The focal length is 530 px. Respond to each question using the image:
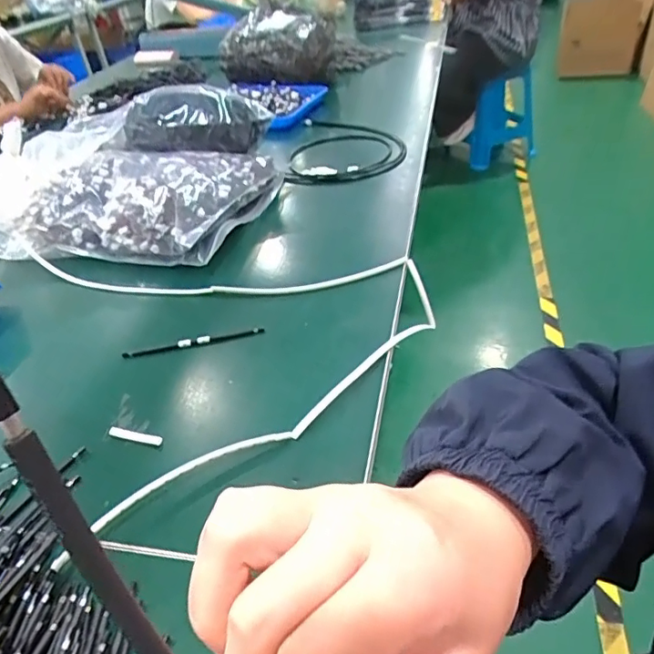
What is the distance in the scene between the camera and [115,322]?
0.649 m

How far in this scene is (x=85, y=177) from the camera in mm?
807

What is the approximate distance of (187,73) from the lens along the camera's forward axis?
1574mm

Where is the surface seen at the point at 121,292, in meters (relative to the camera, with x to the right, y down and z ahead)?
(-0.275, -0.046, 0.713)

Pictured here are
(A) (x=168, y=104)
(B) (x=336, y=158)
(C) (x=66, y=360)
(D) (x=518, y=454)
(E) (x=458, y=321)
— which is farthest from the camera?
(E) (x=458, y=321)

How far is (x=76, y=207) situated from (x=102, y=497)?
0.491 metres

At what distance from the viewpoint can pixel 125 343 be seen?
0.613 m

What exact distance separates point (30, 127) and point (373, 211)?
0.982m

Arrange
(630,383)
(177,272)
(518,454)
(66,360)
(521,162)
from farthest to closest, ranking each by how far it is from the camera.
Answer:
(521,162) → (177,272) → (66,360) → (630,383) → (518,454)

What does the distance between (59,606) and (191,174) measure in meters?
0.586

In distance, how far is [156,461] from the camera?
0.482 m

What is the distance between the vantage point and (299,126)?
118.6cm

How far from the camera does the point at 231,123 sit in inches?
35.30

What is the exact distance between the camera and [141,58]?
196.0 cm

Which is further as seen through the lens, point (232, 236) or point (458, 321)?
point (458, 321)

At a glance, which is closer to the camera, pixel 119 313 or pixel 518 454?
pixel 518 454

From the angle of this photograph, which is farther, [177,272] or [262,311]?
[177,272]

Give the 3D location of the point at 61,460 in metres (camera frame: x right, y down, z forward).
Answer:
(-0.242, 0.121, 0.485)

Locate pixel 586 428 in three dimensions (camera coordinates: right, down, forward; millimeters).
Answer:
(127, 50, 261)

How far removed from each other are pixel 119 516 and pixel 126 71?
2558mm

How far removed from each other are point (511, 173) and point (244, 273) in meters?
2.184

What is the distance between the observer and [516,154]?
2.704 m

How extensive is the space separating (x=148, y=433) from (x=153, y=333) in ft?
0.498
